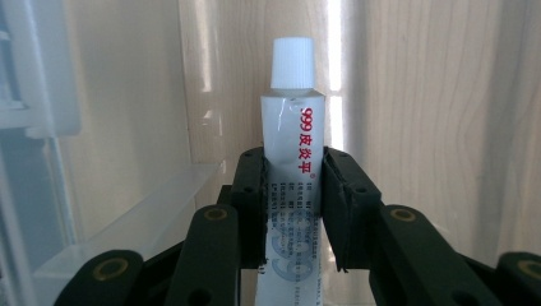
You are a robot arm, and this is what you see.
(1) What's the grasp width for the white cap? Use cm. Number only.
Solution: 1.3
